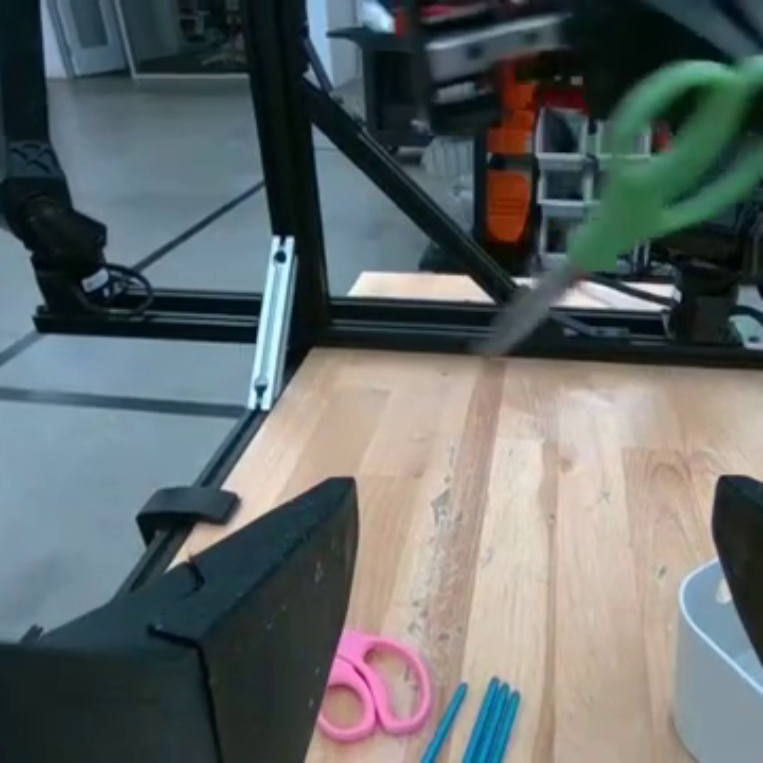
lateral/vertical alignment correction for the blue brush near x=456, y=700
Use a full sentence.
=> Aiming the tool tip at the blue brush near x=456, y=700 without moving forward requires 1.7 cm to the left and 20.4 cm down.
to reach the green scissors do the jaws go right? Write 1 for yes and 0 for no.
=> 1
